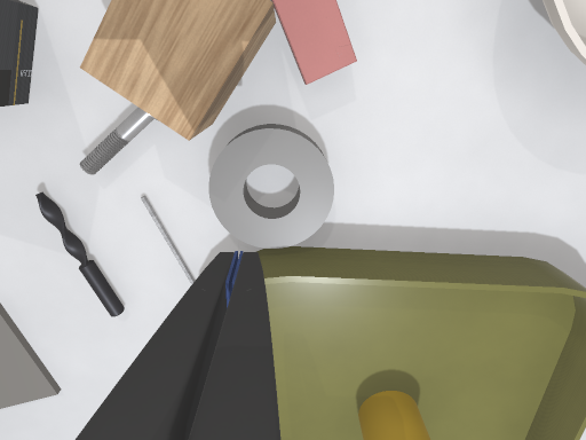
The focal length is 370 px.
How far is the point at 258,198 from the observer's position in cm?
22.6

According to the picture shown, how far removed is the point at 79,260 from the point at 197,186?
0.091 metres

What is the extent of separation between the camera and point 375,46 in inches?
7.72

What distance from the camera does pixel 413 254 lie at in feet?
0.781

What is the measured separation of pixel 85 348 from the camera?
0.266 m

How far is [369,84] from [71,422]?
1.100 feet

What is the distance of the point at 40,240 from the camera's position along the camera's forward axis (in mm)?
233

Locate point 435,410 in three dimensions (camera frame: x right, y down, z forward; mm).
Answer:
(114, 152, 292)

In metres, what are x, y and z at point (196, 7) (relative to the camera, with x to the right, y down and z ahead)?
(-0.037, -0.080, 0.139)

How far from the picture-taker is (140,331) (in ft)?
0.858

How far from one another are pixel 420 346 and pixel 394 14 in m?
0.218

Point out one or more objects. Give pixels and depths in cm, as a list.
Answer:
- bolt (116, 141): 20.0 cm
- block (179, 55): 14.5 cm
- tray (426, 342): 26.7 cm

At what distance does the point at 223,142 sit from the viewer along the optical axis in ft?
0.700

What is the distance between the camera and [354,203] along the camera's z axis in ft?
0.751

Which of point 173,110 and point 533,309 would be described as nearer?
point 173,110

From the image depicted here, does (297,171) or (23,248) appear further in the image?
(23,248)

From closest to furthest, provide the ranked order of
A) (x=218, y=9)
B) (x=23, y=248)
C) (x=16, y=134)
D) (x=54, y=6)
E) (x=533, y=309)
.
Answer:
(x=218, y=9) < (x=54, y=6) < (x=16, y=134) < (x=23, y=248) < (x=533, y=309)

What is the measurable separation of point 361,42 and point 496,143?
10.0cm
